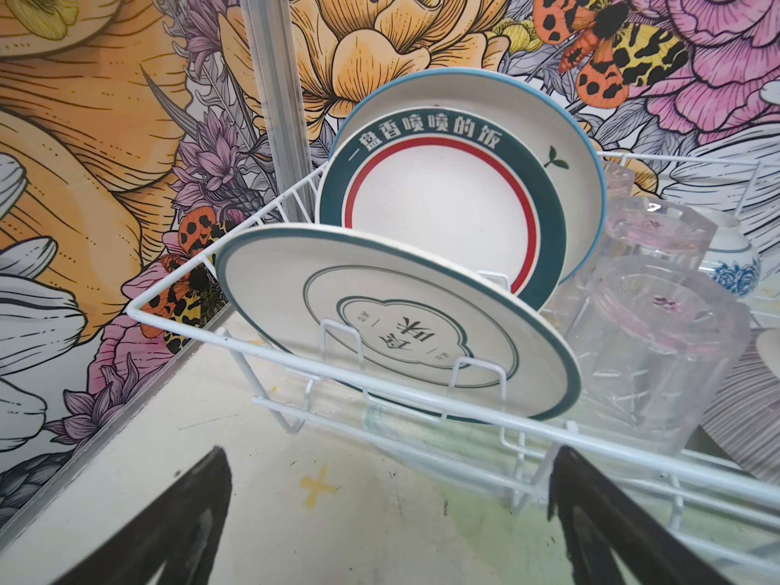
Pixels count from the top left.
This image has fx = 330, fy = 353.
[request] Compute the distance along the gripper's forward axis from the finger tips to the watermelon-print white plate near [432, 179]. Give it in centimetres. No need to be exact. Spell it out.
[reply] sixteen centimetres
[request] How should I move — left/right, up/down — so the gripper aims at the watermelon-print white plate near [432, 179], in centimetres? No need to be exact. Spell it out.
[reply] three centimetres to the right and five centimetres up
